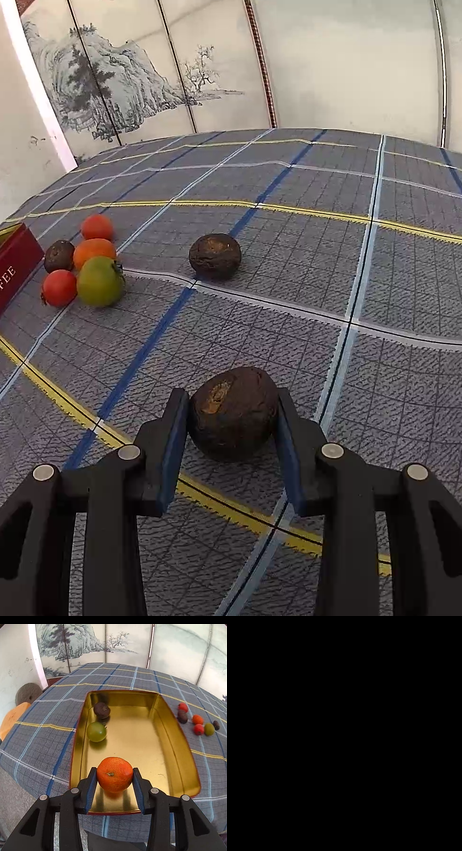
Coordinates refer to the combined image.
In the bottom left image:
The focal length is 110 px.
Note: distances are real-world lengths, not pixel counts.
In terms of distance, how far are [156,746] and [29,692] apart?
1.626 m

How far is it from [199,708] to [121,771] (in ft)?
1.337

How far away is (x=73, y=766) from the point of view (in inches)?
4.97

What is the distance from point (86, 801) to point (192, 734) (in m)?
0.280

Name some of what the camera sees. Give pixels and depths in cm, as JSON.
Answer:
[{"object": "orange tangerine", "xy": [114, 774], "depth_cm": 11.2}, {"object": "gold tin", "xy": [180, 746], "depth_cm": 16.7}, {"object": "dark brown fruit", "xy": [102, 710], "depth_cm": 22.2}, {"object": "green fruit", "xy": [96, 731], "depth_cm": 17.9}]

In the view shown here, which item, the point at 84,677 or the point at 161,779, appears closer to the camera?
the point at 161,779

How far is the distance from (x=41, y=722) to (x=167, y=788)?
0.323 meters

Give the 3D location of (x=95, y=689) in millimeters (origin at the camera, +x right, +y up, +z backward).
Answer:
(-60, 159, -330)

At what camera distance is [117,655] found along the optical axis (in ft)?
2.768

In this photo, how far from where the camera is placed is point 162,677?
0.450 m

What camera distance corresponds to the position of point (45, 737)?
0.681 ft

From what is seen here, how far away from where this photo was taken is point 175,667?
0.674m

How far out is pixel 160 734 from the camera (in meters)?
0.219

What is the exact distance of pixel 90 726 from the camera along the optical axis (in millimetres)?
182

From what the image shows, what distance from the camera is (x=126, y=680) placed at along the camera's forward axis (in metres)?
0.386

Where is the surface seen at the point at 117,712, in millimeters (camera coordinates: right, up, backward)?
(9, 61, -255)

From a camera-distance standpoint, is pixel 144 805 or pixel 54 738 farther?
pixel 54 738
